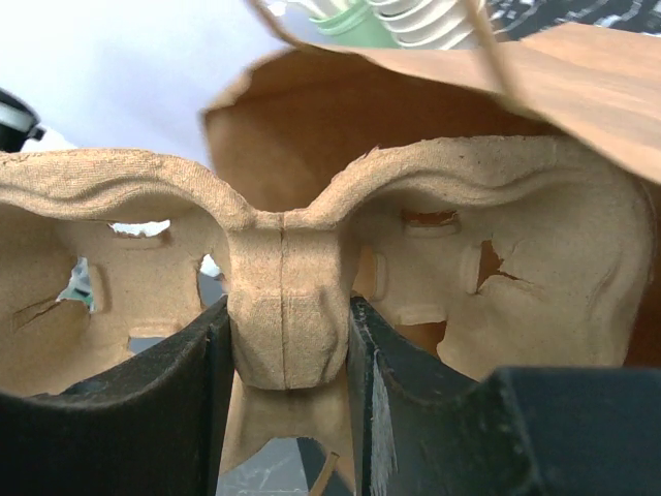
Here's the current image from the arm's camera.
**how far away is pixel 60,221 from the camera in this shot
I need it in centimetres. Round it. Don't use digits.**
fourteen centimetres

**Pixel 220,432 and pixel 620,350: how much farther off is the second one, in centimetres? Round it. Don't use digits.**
two centimetres

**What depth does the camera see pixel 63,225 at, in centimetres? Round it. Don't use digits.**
fourteen centimetres

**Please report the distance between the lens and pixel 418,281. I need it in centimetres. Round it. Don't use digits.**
sixteen centimetres

